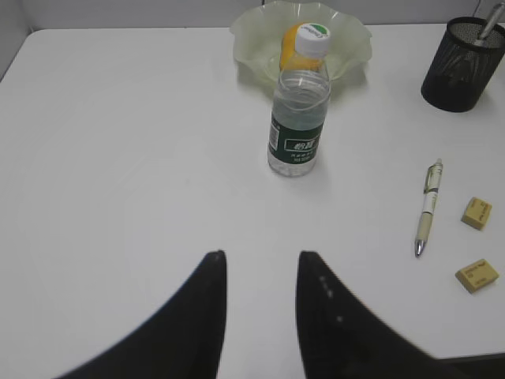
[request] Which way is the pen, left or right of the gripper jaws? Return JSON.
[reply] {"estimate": "right"}
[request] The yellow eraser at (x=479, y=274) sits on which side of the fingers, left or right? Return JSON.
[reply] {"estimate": "right"}
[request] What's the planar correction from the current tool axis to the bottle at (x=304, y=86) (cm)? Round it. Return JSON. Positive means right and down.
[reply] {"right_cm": 4, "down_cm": -2}
